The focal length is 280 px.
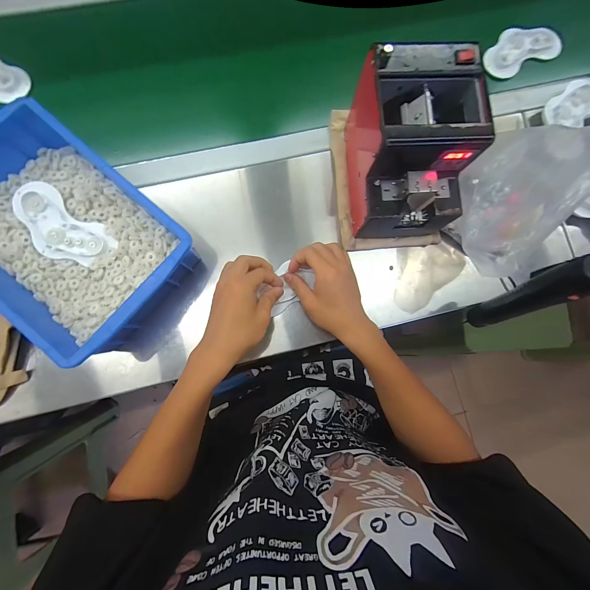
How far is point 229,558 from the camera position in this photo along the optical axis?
0.660ft

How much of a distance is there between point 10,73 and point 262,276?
541 millimetres

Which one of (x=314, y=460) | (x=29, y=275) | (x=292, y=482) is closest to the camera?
(x=292, y=482)

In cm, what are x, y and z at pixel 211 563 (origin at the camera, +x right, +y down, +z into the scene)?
(-6.2, 19.9, 20.5)

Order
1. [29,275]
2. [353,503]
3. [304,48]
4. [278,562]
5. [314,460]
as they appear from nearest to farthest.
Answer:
[278,562] → [353,503] → [314,460] → [29,275] → [304,48]

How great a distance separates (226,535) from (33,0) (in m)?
0.855

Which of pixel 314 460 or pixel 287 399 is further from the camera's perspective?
pixel 287 399

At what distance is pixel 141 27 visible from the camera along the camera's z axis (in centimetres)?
48.0

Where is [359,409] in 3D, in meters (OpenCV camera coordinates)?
(0.103, 0.183, 0.442)

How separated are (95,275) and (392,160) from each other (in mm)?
428

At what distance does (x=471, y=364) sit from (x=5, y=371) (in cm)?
202.5

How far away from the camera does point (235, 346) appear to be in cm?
31.6

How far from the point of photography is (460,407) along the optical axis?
1.161 metres

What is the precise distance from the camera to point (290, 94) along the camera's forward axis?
0.585 metres

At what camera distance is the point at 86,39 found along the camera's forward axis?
1.523ft

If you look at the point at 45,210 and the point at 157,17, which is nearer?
the point at 45,210

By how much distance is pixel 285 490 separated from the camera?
26.0 centimetres

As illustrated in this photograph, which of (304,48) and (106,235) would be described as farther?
(304,48)

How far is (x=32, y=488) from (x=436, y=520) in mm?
1605

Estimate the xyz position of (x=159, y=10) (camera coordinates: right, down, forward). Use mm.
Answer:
(-233, -489, 475)

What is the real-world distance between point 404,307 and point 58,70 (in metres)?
0.754

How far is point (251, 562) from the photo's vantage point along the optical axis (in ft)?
0.632

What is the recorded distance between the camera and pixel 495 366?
1604 mm
